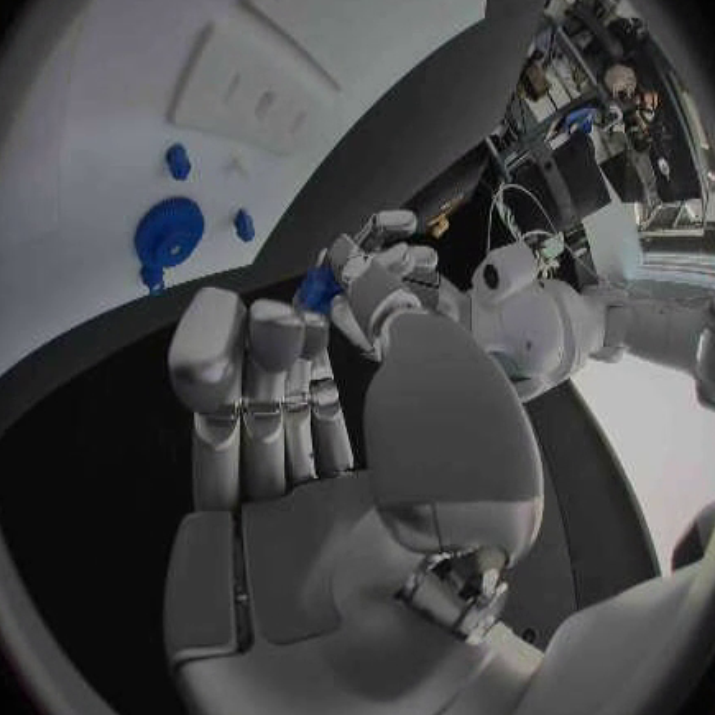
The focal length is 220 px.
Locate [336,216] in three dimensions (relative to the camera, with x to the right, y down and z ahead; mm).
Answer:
(-39, -211, 378)

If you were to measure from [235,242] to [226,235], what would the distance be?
2.4 cm

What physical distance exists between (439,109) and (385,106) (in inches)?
4.70

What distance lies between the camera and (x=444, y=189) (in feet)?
3.81

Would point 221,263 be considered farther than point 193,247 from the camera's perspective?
Yes

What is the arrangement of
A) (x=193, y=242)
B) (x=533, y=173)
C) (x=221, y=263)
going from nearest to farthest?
(x=193, y=242) < (x=221, y=263) < (x=533, y=173)

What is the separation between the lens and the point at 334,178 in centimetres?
26.0

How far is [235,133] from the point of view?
0.11 m

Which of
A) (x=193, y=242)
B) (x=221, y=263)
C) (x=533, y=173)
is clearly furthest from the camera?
(x=533, y=173)

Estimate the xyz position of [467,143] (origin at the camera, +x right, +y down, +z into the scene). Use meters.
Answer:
(0.268, -0.409, 0.396)

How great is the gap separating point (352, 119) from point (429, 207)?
4.466ft

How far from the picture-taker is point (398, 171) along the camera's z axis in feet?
1.19

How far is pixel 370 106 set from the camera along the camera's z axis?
0.17m

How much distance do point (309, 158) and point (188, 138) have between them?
13.3 centimetres

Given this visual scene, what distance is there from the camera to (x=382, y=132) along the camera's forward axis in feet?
0.72

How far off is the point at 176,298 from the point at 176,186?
6.32 inches

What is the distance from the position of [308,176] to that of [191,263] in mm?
155

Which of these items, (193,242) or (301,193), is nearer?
(193,242)

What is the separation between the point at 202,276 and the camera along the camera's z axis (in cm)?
23.4

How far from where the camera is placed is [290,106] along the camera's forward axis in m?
0.12

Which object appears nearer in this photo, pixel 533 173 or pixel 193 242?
pixel 193 242

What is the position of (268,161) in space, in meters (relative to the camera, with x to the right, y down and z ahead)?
(-0.080, -0.141, 0.159)

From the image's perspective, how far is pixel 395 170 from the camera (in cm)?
34.8
